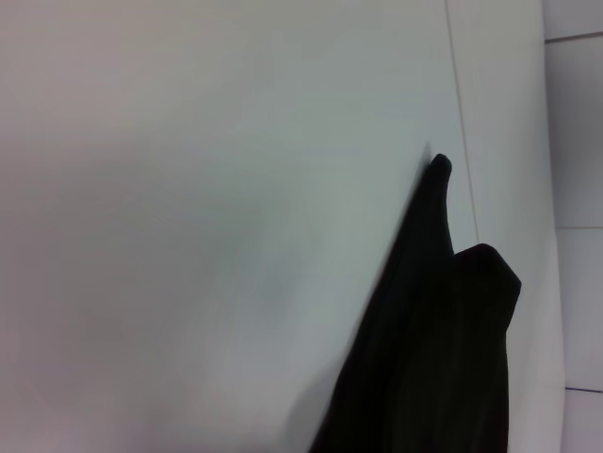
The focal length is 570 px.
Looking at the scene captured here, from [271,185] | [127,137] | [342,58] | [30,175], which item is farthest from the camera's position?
[342,58]

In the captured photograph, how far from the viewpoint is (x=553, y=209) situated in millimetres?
1052

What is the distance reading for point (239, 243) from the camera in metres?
0.167

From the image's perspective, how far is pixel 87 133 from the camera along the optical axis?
0.119m

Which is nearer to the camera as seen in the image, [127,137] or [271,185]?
[127,137]

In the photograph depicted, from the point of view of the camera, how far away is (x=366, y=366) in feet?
0.805

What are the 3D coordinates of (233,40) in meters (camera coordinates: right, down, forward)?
(-0.018, -0.055, 0.165)

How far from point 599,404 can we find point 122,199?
50.12 inches

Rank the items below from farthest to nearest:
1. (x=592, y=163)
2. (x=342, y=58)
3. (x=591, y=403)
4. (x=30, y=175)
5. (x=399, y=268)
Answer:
(x=591, y=403), (x=592, y=163), (x=399, y=268), (x=342, y=58), (x=30, y=175)

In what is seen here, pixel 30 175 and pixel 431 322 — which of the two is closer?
pixel 30 175

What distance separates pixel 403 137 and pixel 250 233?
158 mm

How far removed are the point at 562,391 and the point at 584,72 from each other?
2.010 feet

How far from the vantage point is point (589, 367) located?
1178mm

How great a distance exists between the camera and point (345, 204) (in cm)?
23.4

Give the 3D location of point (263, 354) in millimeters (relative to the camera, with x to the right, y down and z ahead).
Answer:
(-10, 38, 178)

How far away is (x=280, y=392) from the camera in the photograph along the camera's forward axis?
186 mm

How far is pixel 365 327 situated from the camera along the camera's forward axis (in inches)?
9.89

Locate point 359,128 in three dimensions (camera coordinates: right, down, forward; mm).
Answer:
(28, -44, 249)

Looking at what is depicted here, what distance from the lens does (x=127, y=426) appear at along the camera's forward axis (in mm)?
128

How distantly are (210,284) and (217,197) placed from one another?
0.024m

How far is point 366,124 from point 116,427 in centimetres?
17.5

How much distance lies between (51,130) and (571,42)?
37.28 inches

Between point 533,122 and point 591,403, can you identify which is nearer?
point 533,122
